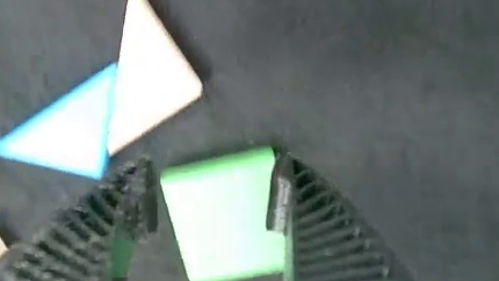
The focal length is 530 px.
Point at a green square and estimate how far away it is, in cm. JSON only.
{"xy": [226, 230], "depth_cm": 15.9}
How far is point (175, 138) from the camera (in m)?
0.164
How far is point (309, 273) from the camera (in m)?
0.091
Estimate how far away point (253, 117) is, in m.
0.159
